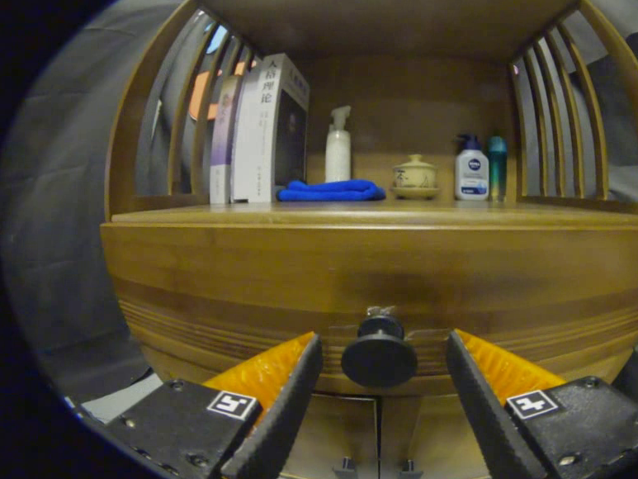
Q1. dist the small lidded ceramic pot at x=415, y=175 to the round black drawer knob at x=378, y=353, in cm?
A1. 34.1 cm

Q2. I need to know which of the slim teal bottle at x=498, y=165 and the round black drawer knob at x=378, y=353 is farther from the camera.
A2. The slim teal bottle

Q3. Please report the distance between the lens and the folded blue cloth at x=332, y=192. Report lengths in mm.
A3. 351 mm

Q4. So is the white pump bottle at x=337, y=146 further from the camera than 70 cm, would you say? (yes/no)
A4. No

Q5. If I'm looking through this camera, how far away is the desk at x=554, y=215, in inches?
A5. 4.3 in

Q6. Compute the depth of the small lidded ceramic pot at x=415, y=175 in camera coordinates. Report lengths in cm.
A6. 37.8 cm

